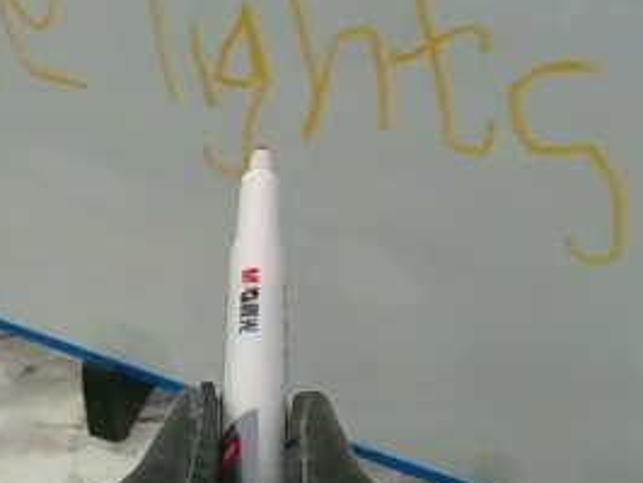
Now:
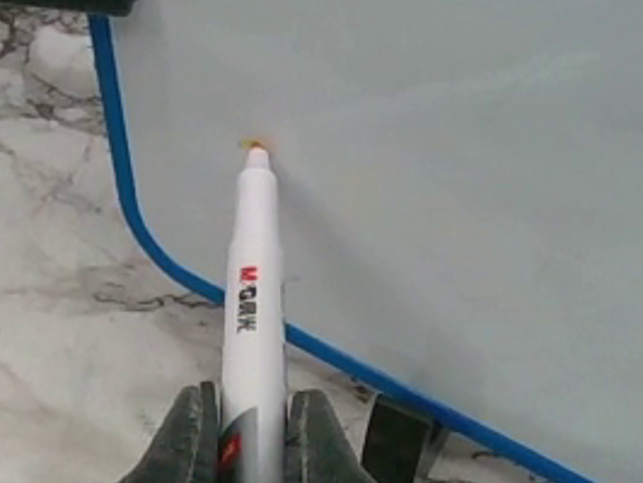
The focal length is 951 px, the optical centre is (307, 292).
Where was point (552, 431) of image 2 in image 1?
[179, 361]
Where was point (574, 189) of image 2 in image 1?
[125, 212]
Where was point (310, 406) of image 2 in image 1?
on the gripper
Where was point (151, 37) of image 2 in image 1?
out of view
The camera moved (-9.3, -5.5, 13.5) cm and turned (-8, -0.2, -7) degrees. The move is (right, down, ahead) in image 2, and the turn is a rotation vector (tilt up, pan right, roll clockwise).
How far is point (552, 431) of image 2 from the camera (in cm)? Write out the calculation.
Same point in image 1: (179, 361)
Lens distortion: small
Corrected for the turn = (179, 361) rotated by (8, 0.2, 7) degrees = (183, 212)
Shift in x = 183 - 552 = -369 px
Pixels from centre = 183 - 307 = -124 px
Depth = (focal length × move right - pixels from centre × move ahead) / shift = (951 × (-9.3) - (-124) × 13.5) / (-369) = (-8844.3 - (-1674)) / (-369) = -7170.3 / (-369) = 19.4 cm
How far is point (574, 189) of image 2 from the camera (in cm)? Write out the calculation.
Same point in image 1: (125, 212)
Lens distortion: small
Corrected for the turn = (125, 212) rotated by (8, 0.2, 7) degrees = (144, 54)
Shift in x = 144 - 574 = -430 px
Pixels from centre = 144 - 307 = -163 px
Depth = (focal length × move right - pixels from centre × move ahead) / shift = (951 × (-9.3) - (-163) × 13.5) / (-430) = (-8844.3 - (-2200.5)) / (-430) = -6643.8 / (-430) = 15.5 cm
